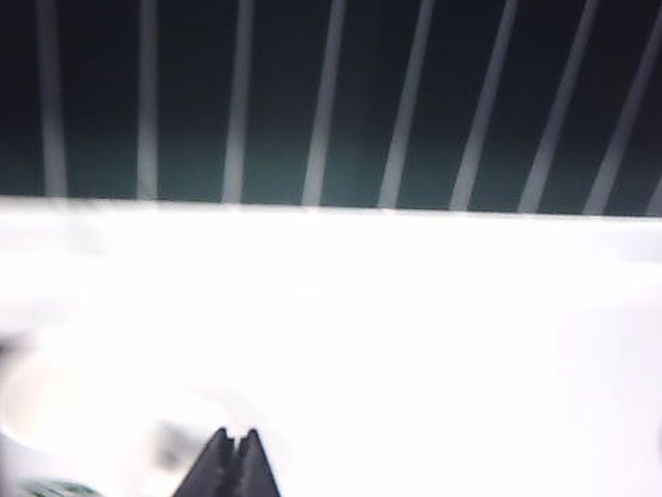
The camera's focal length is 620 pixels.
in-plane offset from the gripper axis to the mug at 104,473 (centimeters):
left 8.7, then down 17.7
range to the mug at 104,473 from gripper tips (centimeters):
23.2
